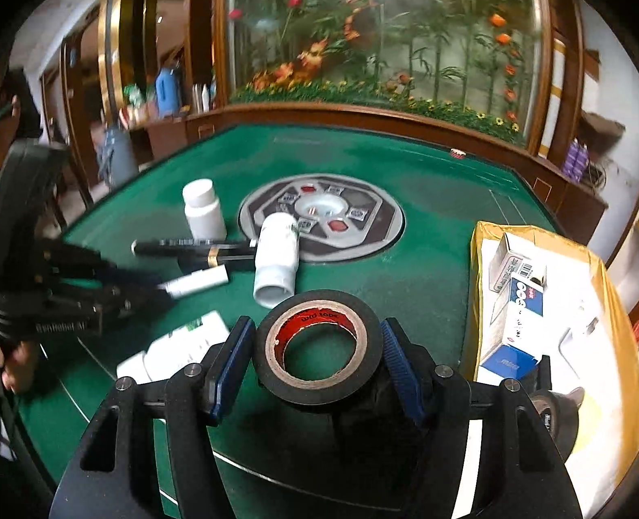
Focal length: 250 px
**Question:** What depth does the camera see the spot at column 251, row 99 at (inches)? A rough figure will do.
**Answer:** Roughly 47 in.

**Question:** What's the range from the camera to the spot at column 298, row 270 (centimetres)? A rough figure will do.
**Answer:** I'd estimate 21 cm.

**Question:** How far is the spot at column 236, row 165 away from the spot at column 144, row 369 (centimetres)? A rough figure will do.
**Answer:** Straight line: 37 cm.

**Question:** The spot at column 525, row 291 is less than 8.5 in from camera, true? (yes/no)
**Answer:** yes

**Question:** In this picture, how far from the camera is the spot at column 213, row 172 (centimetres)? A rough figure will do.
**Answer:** 38 cm.

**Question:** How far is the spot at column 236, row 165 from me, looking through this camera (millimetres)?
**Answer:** Estimated at 395 mm.

